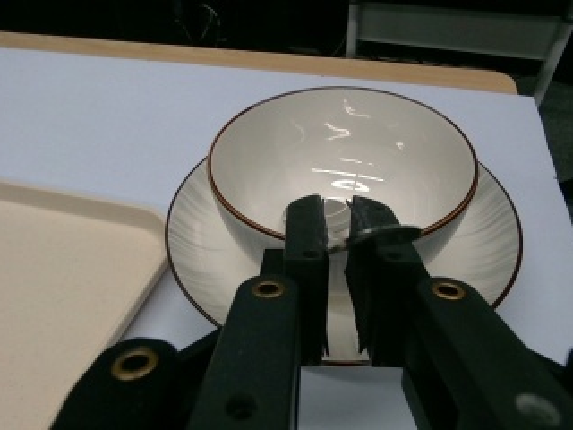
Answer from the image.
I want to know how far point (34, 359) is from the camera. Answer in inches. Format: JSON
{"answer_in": 7.1}
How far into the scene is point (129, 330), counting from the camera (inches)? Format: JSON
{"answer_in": 7.4}
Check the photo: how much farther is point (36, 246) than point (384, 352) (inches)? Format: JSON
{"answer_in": 5.8}
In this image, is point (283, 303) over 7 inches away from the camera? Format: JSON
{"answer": false}
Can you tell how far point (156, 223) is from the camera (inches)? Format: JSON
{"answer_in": 9.0}
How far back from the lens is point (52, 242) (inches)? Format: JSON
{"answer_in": 9.0}
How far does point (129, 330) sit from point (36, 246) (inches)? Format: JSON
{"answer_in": 3.4}
